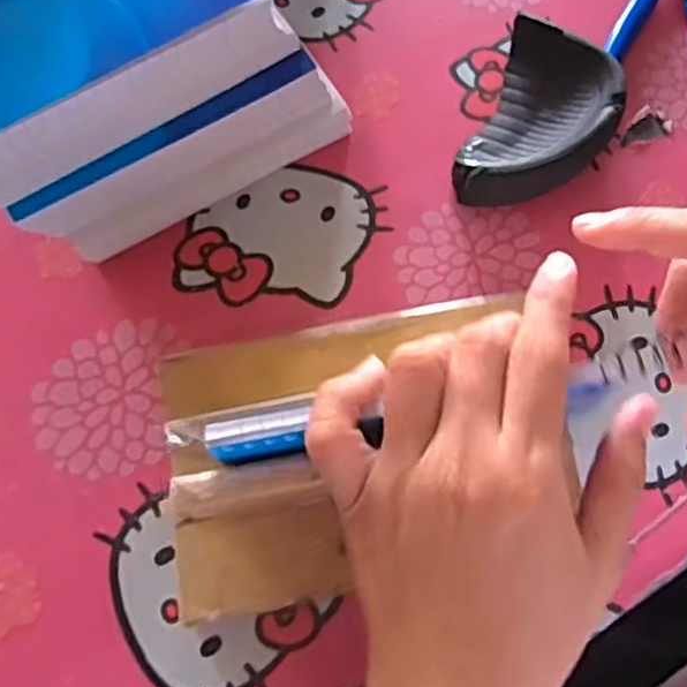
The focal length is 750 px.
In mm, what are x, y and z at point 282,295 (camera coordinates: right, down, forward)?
(-25, -24, 359)

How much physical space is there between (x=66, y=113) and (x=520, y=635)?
0.23m

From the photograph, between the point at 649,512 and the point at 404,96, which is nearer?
the point at 649,512

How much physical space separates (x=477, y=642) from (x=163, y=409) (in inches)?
6.91

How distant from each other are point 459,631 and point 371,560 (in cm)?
3.3

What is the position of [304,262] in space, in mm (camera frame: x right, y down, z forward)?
(-16, -40, 361)

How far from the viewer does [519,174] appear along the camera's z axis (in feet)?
1.10

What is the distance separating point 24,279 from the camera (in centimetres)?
37.5

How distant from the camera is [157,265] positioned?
36.8 cm

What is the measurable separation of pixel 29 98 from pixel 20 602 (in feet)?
0.63

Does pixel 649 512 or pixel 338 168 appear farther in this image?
pixel 338 168

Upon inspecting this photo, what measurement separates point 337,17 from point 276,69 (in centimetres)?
9.1

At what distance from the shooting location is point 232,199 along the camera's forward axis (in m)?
0.37

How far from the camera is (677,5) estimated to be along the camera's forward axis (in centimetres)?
36.2

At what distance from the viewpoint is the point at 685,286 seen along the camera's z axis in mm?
241

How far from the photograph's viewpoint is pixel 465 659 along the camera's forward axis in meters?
0.23

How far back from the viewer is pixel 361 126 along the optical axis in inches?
14.66

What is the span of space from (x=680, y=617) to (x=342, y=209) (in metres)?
0.27

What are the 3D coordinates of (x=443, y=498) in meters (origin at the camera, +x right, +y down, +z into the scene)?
(0.030, 0.043, 0.228)

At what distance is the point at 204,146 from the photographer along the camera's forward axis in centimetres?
33.6
